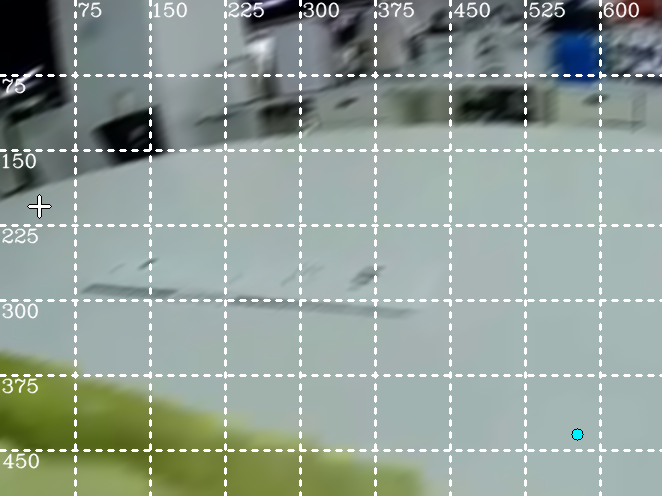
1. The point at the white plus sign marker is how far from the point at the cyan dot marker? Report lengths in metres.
1.136
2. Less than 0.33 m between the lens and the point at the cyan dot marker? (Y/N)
Y.
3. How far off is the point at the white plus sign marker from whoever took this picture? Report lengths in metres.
0.927
